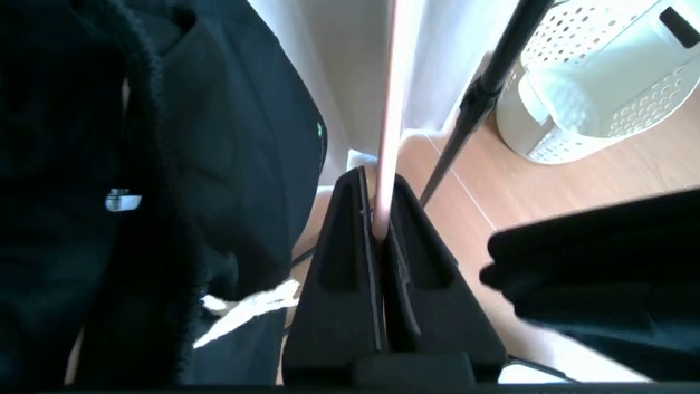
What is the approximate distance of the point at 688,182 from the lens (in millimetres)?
1105

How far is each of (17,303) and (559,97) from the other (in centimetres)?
131.9

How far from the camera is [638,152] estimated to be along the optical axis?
45.08 inches

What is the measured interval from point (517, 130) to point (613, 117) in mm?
353

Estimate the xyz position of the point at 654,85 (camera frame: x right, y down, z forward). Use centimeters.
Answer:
(85.5, -31.4, 102.3)

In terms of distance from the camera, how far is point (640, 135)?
1157 millimetres

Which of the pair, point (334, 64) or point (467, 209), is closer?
point (334, 64)

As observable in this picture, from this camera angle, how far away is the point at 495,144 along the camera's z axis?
120.6 centimetres

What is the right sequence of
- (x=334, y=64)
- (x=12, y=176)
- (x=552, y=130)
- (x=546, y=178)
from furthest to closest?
(x=546, y=178) > (x=552, y=130) > (x=334, y=64) > (x=12, y=176)

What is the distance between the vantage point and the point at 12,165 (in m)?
0.153

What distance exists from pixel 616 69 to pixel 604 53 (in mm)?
61

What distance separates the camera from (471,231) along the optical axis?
114.1 centimetres

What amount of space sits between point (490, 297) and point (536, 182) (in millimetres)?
394

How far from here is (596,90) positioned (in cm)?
113.5

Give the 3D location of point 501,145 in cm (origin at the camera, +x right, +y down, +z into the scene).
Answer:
(49.9, -17.0, 120.3)

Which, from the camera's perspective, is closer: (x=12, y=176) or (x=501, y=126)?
(x=12, y=176)

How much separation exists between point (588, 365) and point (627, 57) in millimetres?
872

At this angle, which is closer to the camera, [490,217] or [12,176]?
[12,176]

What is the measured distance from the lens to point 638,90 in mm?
1057

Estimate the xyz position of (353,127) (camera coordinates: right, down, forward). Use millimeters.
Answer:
(7, -187, 977)

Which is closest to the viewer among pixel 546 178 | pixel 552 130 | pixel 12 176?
pixel 12 176

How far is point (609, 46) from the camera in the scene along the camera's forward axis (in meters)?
1.047

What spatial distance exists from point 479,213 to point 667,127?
0.657m
